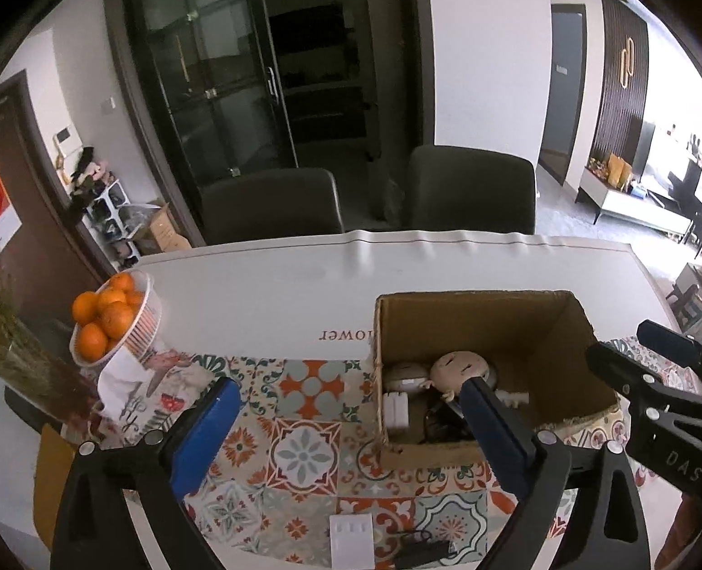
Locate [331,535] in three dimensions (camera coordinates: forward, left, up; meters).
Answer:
(0.217, 0.021, -0.280)

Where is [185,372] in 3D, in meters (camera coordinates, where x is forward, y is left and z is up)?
(0.348, 0.247, -0.127)

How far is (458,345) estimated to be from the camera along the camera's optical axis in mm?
325

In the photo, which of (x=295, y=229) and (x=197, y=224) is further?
(x=197, y=224)

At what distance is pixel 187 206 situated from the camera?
1583mm

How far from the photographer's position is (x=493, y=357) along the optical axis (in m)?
0.344

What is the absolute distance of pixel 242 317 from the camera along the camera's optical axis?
471mm

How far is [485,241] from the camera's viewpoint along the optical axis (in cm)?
54.1

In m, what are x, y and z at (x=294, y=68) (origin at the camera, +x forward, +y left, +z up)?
(2.343, 0.614, 2.408)

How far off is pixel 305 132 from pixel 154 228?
219.8 cm

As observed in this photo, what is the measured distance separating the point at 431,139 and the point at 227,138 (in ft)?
3.577

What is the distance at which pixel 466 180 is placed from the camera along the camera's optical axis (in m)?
0.663

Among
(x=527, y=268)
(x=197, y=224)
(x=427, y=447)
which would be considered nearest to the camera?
(x=427, y=447)

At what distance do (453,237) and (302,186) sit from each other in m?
0.350

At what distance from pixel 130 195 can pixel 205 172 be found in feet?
1.923

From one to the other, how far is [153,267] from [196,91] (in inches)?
44.35

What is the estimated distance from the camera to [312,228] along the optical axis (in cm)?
63.7

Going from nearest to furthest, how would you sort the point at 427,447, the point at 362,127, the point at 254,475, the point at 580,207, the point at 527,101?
the point at 427,447 < the point at 254,475 < the point at 527,101 < the point at 580,207 < the point at 362,127

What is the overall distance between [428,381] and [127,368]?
40.6 cm

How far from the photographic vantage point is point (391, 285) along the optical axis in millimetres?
487

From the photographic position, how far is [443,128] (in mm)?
1120

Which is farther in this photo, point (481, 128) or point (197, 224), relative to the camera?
point (197, 224)

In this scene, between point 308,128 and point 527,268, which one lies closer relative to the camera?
point 527,268
